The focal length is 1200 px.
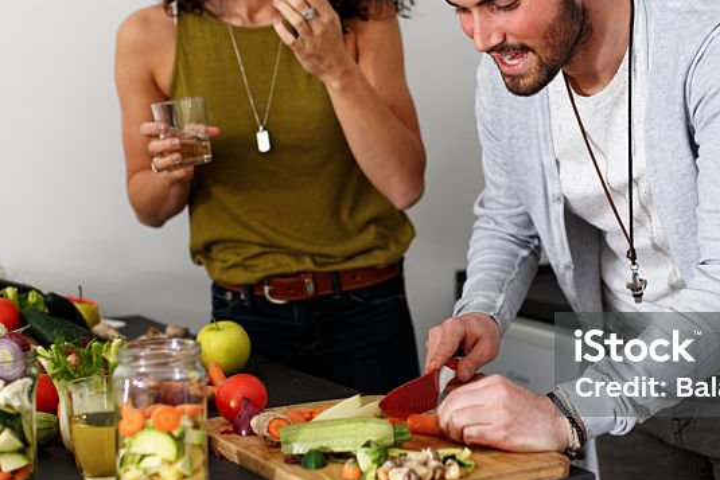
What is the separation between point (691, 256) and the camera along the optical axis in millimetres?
1578

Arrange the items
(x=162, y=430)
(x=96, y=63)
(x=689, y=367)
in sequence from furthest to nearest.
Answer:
1. (x=96, y=63)
2. (x=689, y=367)
3. (x=162, y=430)

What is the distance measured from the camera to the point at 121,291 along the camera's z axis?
268 cm

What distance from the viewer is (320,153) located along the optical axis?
2.18 metres

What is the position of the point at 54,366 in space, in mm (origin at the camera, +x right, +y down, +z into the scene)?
(-343, 142, 1372)

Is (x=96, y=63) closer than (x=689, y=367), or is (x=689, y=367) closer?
(x=689, y=367)

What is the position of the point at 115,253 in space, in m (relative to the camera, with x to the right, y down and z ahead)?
(-0.54, 0.03, 2.66)

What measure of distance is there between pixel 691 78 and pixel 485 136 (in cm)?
47

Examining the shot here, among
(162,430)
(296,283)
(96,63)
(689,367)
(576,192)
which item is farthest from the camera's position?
(96,63)

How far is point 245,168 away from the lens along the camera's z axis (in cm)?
218

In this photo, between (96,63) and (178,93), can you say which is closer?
(178,93)

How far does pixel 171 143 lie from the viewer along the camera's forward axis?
1965 mm

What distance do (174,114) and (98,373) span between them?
28.4 inches

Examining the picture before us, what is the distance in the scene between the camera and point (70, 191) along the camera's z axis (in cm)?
260

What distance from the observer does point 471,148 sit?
10.1ft

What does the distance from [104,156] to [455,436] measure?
1512mm

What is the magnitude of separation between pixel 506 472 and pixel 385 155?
93cm

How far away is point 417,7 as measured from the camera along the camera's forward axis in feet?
9.82

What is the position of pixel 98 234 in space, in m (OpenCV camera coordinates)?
(-0.57, -0.01, 2.64)

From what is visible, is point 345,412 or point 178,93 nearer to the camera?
point 345,412

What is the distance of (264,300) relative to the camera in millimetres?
2163

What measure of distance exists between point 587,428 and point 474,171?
1.79 metres

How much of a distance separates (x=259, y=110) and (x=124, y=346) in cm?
95
